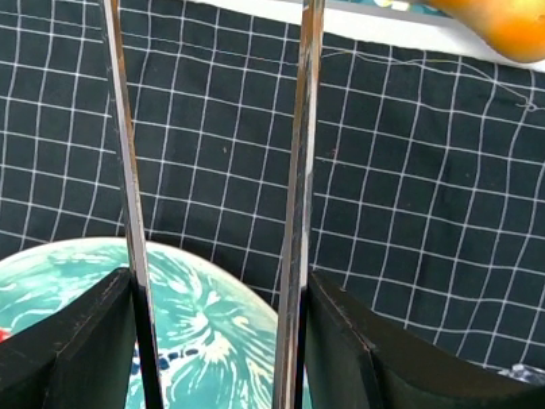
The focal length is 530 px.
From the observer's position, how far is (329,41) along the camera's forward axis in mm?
249

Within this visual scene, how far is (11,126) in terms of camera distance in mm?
253

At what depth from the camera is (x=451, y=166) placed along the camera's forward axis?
25.6 centimetres

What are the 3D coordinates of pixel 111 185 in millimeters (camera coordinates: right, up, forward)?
(-80, 9, 258)

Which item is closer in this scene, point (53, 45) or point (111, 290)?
point (111, 290)

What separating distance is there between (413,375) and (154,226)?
198 millimetres

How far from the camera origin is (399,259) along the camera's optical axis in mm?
263

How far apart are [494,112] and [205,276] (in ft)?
0.498

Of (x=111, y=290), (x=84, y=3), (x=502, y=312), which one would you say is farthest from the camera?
(x=502, y=312)

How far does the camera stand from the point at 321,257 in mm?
260

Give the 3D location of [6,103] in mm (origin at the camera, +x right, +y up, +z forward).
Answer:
(-132, 50, 251)

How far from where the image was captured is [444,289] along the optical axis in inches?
10.39

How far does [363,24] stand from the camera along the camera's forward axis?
0.251m

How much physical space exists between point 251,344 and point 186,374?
0.039 meters

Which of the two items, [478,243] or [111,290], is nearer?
[111,290]

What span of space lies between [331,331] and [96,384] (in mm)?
46

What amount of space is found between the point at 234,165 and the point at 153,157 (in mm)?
40

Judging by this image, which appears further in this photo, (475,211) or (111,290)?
(475,211)

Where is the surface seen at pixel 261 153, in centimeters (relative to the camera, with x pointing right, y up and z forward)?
(-0.6, 2.5, 25.7)

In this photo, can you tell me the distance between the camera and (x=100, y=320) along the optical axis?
0.333 feet

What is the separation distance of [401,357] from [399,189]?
182mm

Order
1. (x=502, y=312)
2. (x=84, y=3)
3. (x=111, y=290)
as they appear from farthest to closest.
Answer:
(x=502, y=312), (x=84, y=3), (x=111, y=290)

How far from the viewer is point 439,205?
26.0cm
